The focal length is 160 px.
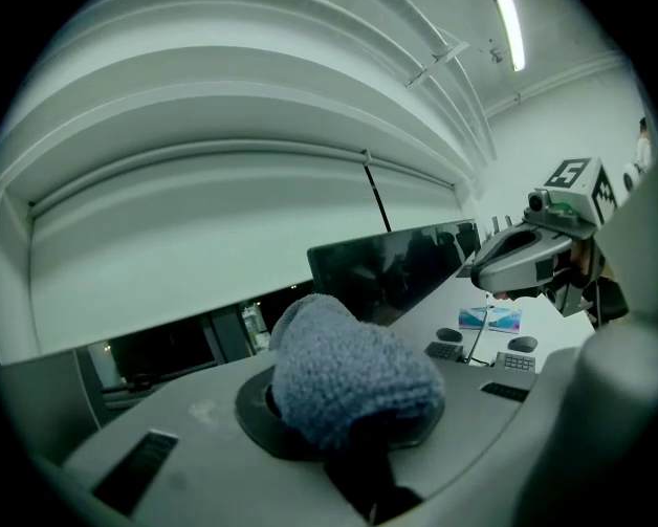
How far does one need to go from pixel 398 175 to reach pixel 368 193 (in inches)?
17.39

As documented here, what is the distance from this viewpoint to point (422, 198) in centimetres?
112.6

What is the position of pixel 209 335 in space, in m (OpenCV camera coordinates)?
(-0.385, 0.233, 0.413)

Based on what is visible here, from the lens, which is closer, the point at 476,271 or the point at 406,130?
the point at 476,271

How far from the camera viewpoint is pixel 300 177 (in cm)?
60.7

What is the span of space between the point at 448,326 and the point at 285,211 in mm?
856

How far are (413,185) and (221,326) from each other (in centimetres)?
144.5

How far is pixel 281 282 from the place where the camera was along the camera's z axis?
511 millimetres

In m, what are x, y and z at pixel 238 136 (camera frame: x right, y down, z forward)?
(-0.349, -0.488, 0.463)

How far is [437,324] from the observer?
2.102ft

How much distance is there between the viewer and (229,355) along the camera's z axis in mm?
427

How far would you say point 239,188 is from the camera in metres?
0.482

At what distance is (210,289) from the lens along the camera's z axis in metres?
0.401

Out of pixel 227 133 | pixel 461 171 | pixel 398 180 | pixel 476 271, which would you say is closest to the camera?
pixel 476 271

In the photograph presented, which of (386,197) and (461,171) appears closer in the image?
(386,197)

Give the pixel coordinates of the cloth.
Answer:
[350, 379]

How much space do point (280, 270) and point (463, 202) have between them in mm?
2346

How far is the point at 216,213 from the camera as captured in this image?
436 millimetres
